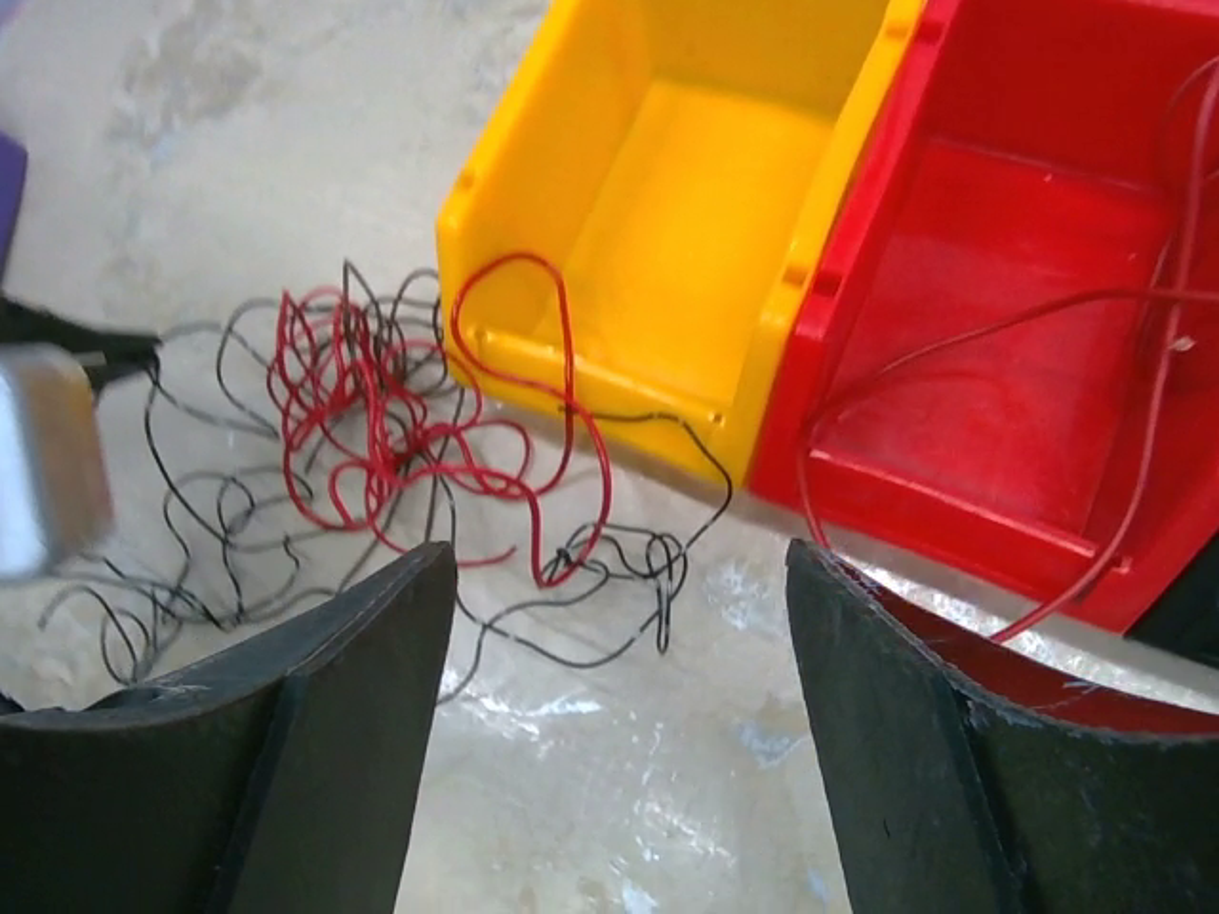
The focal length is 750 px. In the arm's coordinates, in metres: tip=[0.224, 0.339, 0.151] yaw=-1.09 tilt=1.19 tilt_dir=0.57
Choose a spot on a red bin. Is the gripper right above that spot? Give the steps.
Red bin: pixel (1067, 229)
Where the gripper would land: (701, 625)
Offset right in the picture ~ 0.144 m
Offset up in the picture ~ 0.142 m
Picture right, in the arm's axes = (cos(yaw), sin(yaw)) = (cos(-1.09), sin(-1.09)) = (0.462, -0.887)
Picture up, in the arm's axes = (-sin(yaw), cos(yaw)) = (0.887, 0.462)
Move = offset right * picture right + offset up * picture up = 0.144 * (0.462, -0.887) + 0.142 * (0.887, 0.462) = (0.192, -0.062) m
Goal = tip + move = (0.224, 0.339) + (0.192, -0.062) = (0.416, 0.277) m
Length of the move = sqrt(0.192**2 + (-0.062)**2) = 0.202 m
Lined up (within 0.02 m)? 0.202 >= 0.02, so no
